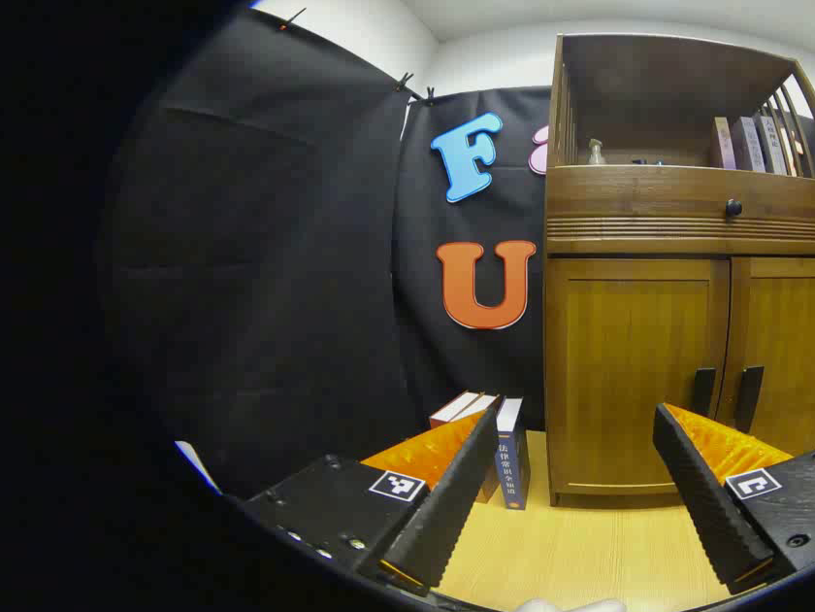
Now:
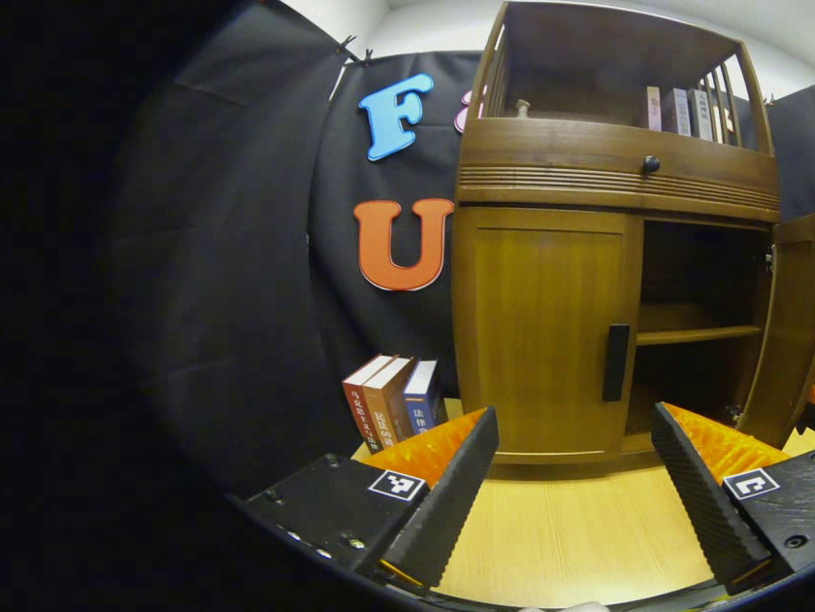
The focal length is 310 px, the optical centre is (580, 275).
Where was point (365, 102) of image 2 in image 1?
[436, 143]
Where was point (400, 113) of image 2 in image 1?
[473, 154]
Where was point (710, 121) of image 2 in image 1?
[780, 148]
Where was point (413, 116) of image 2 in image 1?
[487, 157]
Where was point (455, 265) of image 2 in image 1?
[545, 312]
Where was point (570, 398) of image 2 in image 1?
hidden
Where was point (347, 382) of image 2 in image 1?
[434, 417]
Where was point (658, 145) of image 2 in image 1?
[736, 185]
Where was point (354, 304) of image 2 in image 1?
[440, 343]
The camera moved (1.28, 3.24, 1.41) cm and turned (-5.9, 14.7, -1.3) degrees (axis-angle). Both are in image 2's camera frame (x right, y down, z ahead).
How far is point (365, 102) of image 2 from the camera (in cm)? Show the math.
Match in image 1: (436, 143)
Lens distortion: too large to triangulate
Estimated depth ≈ 70.3 cm
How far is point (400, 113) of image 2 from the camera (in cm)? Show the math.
Match in image 1: (473, 154)
Lens distortion: too large to triangulate
Estimated depth ≈ 75.3 cm
